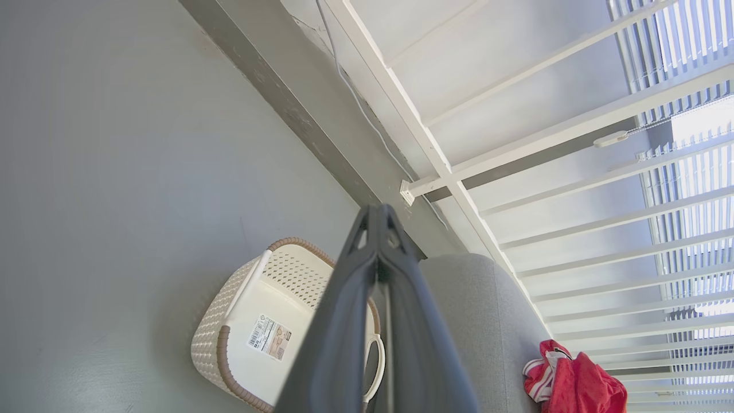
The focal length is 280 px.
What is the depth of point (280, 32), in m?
0.716
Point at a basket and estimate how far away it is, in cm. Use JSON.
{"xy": [253, 327], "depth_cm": 48.9}
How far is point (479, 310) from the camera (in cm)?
60.3
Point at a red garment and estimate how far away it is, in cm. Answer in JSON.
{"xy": [569, 383], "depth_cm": 47.3}
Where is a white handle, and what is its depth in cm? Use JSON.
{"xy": [375, 339], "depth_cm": 53.0}
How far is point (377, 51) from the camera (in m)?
0.707
